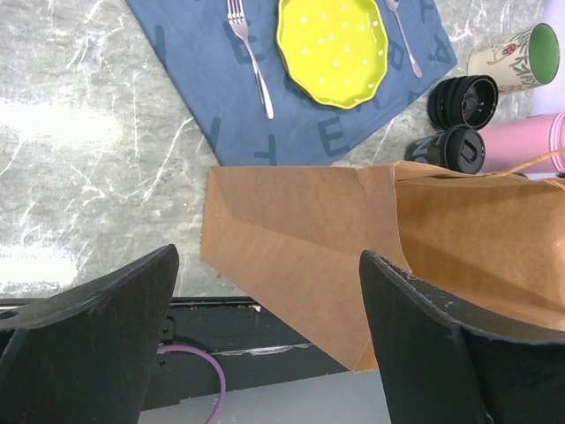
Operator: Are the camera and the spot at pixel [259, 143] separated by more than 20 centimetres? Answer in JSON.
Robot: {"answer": true}
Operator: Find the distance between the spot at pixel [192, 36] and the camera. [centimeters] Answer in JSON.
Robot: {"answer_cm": 42.0}
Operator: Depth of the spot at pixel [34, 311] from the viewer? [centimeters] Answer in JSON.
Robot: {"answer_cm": 7.8}
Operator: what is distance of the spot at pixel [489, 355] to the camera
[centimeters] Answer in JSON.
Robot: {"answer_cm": 5.7}
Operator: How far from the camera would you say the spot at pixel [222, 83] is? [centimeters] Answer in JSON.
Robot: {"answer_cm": 43.9}
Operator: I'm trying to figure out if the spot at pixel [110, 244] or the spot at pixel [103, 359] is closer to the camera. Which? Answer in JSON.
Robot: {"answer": "spot at pixel [103, 359]"}
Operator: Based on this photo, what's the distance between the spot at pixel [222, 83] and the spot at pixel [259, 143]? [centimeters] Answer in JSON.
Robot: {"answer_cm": 8.9}
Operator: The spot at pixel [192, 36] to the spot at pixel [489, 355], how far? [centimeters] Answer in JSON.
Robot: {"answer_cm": 45.9}
